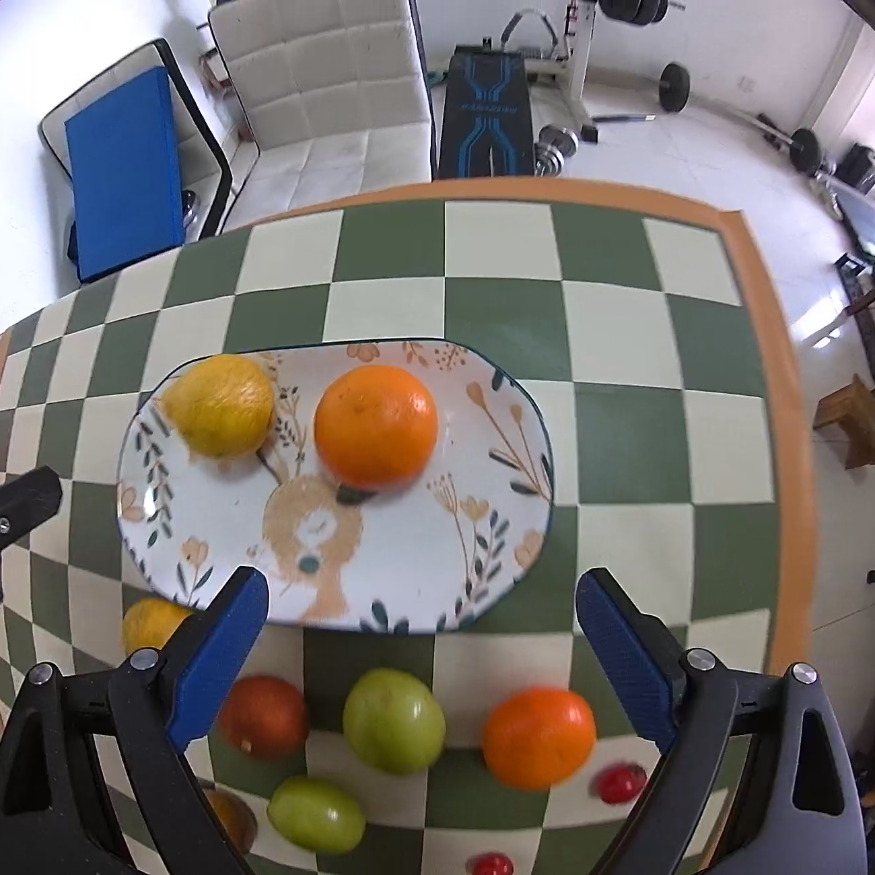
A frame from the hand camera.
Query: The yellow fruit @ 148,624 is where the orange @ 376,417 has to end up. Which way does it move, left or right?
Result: Left
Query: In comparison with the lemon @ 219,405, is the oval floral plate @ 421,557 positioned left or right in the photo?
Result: Right
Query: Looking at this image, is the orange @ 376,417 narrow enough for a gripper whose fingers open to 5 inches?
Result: Yes
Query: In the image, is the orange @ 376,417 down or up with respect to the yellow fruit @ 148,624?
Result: Up
